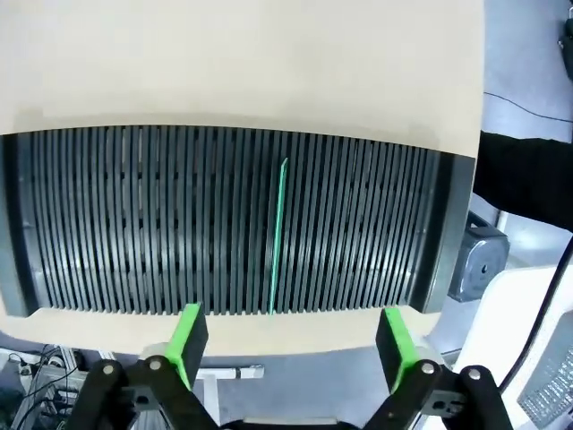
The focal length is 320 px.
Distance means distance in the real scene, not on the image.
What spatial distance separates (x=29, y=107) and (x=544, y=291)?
0.84 metres

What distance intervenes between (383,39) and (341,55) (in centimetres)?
5.2

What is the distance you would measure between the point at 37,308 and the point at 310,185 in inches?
12.00

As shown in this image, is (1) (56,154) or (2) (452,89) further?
(2) (452,89)

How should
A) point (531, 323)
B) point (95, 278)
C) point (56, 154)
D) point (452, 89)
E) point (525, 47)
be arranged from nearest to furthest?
1. point (56, 154)
2. point (95, 278)
3. point (452, 89)
4. point (531, 323)
5. point (525, 47)

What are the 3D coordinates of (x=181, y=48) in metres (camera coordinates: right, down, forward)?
(-0.094, -0.156, 0.247)

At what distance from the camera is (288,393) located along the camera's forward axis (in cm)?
153.8

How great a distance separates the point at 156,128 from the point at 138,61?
72 millimetres

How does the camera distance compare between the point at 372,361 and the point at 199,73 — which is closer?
the point at 199,73

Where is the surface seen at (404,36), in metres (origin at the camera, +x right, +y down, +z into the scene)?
(0.124, -0.197, 0.282)

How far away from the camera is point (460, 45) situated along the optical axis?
11.63 inches

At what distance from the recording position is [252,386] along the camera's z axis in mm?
1474

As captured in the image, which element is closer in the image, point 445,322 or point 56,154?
point 56,154

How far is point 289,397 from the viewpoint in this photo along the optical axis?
1.55 meters

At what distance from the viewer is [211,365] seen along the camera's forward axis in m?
1.38

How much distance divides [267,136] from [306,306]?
6.78 inches

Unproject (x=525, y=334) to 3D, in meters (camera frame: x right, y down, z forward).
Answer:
(0.492, 0.228, 0.502)

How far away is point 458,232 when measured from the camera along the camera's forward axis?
308mm

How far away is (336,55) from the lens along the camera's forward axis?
27.6cm

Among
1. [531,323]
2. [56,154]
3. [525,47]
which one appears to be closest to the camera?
[56,154]

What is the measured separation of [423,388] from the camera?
0.265 ft

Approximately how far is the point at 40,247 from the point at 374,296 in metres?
0.35

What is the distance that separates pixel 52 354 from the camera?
3.710 ft
